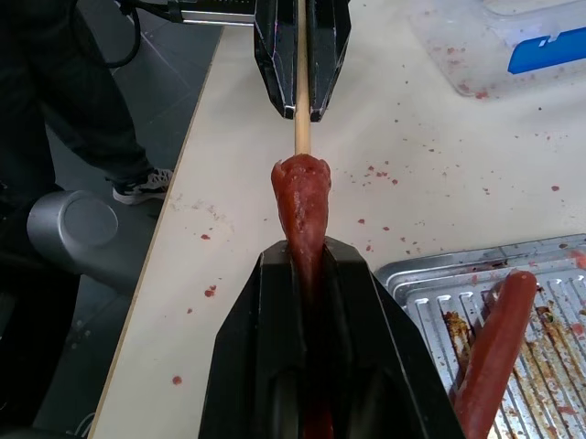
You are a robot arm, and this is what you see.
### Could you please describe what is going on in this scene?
Black gripper jaws at the bottom hold a sausage with a thin wooden stick in its end, while another black gripper at the top holds the stick. The pale table is scattered with small red scraps, and a ridged metal tray with another sausage and part of a clear plastic container are on the right. Someone's legs and a shoe can be seen beyond the table on the left.

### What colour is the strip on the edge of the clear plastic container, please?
The strip is blue.

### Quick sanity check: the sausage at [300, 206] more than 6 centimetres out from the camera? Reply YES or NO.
YES

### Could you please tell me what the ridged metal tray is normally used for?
It is normally used for holding or cooking food.

